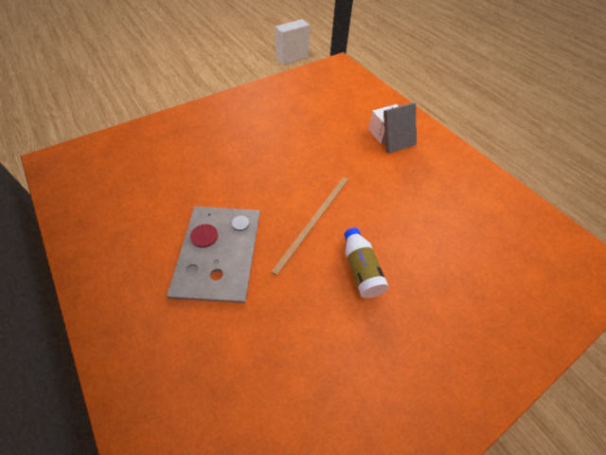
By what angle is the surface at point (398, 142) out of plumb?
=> 29°
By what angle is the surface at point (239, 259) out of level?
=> 0°
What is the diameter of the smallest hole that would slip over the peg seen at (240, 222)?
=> 3 cm
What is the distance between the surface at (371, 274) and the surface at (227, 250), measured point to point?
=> 27 cm
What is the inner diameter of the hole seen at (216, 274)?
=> 2 cm
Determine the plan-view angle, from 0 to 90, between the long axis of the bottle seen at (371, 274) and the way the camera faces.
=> 16°
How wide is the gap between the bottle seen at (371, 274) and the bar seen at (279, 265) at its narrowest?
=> 7 cm
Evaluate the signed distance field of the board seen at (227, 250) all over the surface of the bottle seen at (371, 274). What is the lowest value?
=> 17 cm
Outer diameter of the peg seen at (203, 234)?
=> 5 cm
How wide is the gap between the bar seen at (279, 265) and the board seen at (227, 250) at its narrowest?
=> 4 cm
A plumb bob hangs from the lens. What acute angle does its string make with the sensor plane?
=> 54°
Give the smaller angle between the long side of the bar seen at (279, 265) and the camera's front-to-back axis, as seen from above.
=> 29°
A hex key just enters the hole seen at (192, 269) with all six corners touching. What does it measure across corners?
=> 2 cm
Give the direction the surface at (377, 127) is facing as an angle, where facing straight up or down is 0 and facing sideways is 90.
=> 90°
